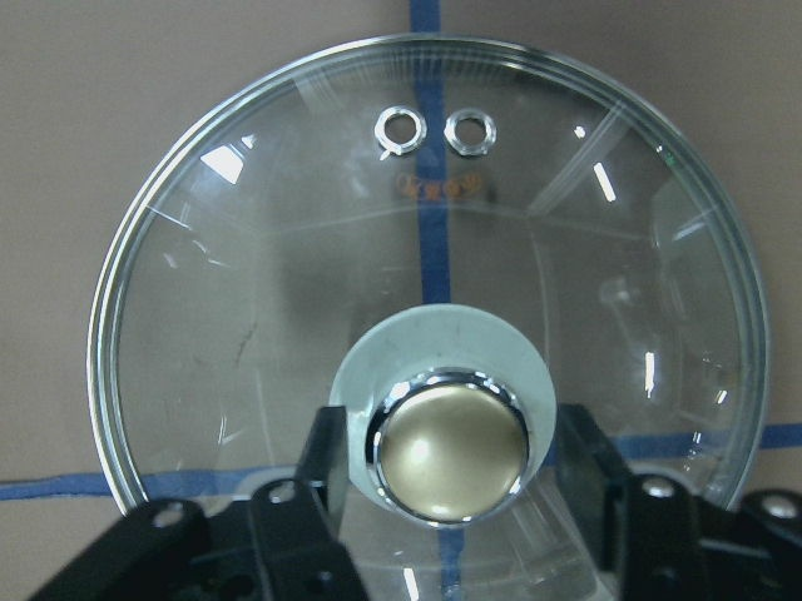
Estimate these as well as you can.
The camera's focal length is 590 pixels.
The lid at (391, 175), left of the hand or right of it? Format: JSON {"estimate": "left"}
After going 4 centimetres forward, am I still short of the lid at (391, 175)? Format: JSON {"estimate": true}
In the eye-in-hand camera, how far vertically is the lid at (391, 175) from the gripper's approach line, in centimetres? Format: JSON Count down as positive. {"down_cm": -7.0}
